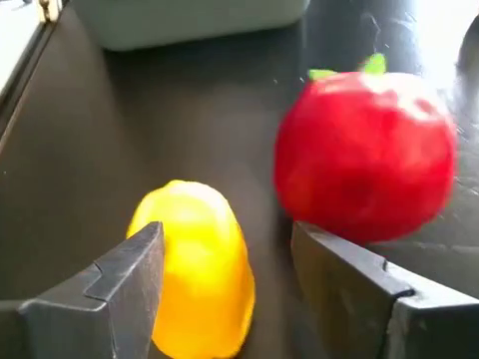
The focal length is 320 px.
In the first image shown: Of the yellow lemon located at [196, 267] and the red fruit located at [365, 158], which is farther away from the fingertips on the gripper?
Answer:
the red fruit
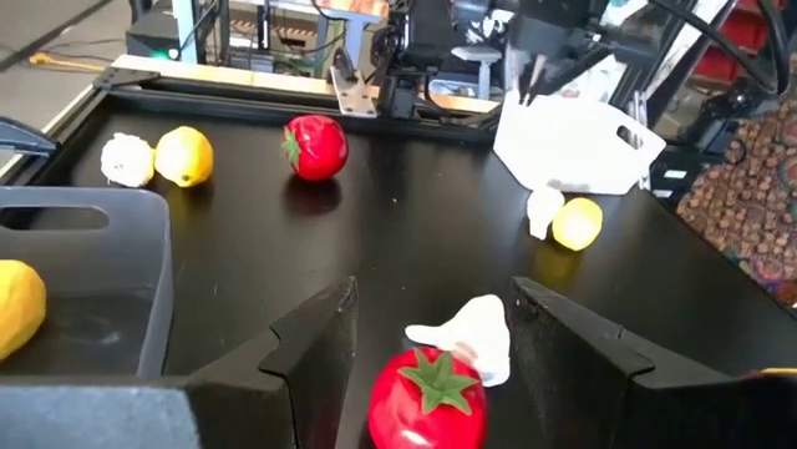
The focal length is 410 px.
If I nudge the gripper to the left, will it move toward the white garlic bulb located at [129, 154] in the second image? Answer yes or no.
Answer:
yes
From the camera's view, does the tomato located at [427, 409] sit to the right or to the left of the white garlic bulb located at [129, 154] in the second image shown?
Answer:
right
